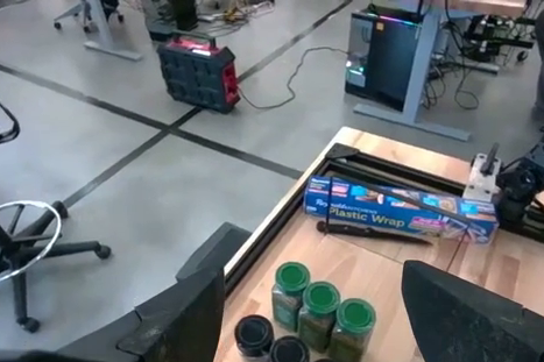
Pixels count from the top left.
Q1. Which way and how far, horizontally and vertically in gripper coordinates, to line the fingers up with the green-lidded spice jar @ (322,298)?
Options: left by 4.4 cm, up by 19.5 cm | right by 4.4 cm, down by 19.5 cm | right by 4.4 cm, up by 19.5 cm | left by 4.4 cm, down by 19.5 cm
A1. right by 4.4 cm, down by 19.5 cm

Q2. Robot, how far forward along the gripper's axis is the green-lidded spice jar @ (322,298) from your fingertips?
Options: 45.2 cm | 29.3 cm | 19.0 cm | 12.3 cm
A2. 29.3 cm

